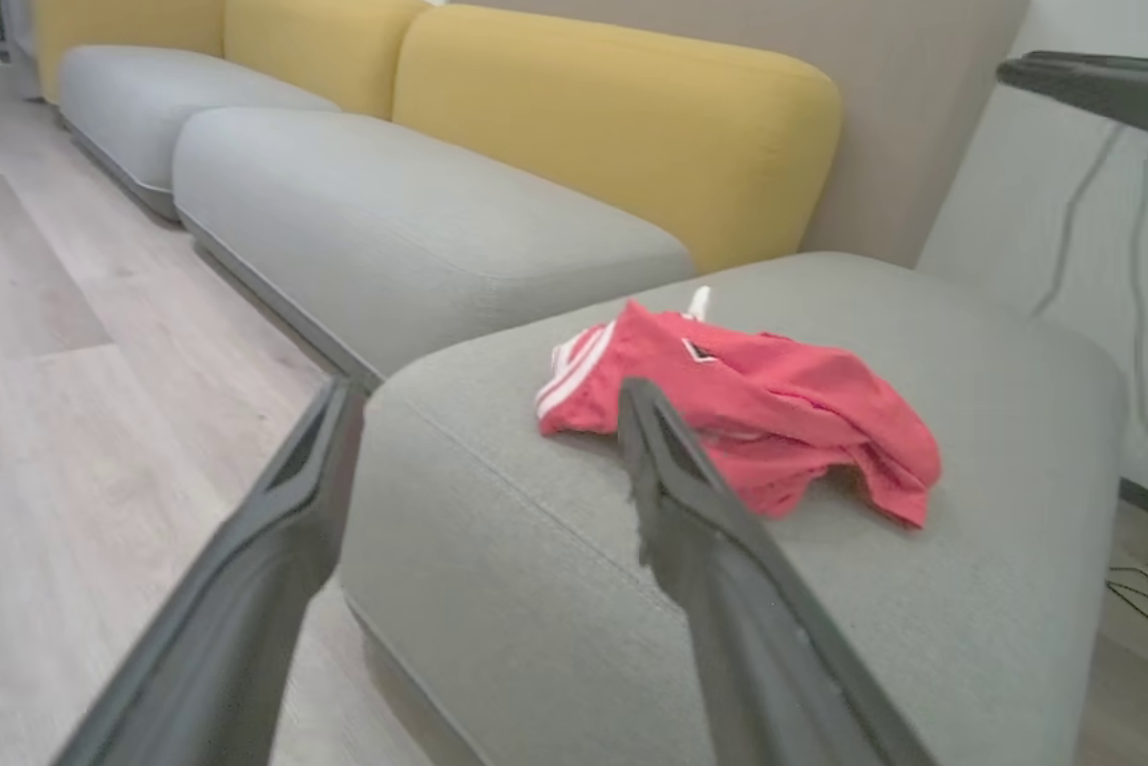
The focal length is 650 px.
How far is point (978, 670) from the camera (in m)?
0.368
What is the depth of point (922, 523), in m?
0.451
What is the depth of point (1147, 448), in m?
1.214
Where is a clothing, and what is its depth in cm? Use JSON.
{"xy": [763, 407], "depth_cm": 41.7}
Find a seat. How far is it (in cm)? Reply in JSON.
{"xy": [583, 616], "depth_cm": 42.0}
